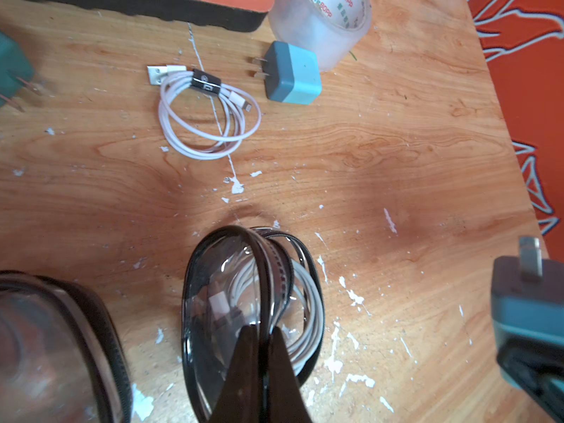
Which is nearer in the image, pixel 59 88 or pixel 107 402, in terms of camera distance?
pixel 107 402

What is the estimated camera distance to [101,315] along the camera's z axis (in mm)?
121

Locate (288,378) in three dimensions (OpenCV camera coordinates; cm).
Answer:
(0.2, 4.5, 7.0)

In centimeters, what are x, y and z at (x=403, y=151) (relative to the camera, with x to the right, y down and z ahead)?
(14.5, -6.9, 29.5)

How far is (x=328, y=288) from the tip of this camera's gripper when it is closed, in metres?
0.120

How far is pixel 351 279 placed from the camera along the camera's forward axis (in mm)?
221

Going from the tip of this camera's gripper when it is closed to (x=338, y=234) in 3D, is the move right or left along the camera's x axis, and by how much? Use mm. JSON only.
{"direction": "right", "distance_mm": 57}

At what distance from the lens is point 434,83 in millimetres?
365

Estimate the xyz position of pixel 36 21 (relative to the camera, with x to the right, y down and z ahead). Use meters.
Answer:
(-0.157, -0.113, 0.137)

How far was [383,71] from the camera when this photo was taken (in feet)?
1.009

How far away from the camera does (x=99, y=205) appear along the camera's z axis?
0.137 meters

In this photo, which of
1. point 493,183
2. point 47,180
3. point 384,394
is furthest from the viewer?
point 493,183

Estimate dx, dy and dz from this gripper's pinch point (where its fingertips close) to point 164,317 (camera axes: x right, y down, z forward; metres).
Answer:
(-0.067, 0.013, 0.047)

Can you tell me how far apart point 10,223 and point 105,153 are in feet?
0.191

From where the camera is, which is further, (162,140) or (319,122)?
(319,122)

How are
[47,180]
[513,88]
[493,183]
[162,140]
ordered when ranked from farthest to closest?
1. [513,88]
2. [493,183]
3. [162,140]
4. [47,180]

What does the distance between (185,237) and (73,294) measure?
64 millimetres

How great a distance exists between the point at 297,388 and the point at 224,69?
211 millimetres

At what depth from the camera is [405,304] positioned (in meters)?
0.249

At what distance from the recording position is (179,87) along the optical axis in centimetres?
16.5

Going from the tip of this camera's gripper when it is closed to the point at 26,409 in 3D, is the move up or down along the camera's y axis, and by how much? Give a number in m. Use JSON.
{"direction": "down", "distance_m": 0.041}

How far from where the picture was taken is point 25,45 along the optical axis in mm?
132

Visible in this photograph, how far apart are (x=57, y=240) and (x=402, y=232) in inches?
11.46

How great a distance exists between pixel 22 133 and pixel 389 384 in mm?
322

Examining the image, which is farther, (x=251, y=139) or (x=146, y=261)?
(x=251, y=139)

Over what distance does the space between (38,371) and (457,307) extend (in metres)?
0.368

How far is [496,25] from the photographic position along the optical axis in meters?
0.528
